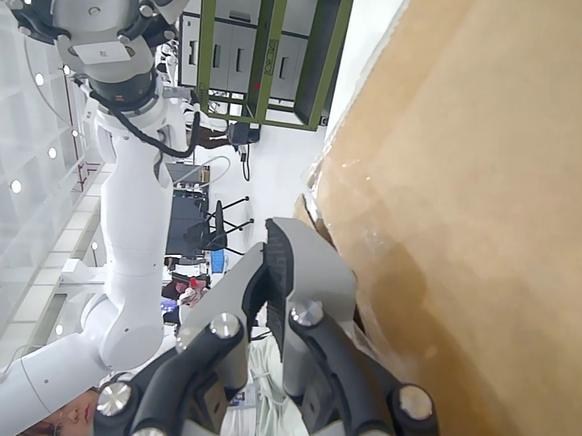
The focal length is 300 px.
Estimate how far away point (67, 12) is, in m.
0.209
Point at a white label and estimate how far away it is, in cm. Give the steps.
Pixel: (108, 51)
Edge pixels: (77, 55), (126, 50)
Size in pixels = sqrt((126 - 77)^2 + (55 - 50)^2) = 49 px
True size: about 3.8 cm
Distance from the camera = focal length * true size / size in pixels = 300 * 3.8 / 49 = 23.3 cm
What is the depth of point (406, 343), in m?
0.094
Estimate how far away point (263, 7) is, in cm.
142.1
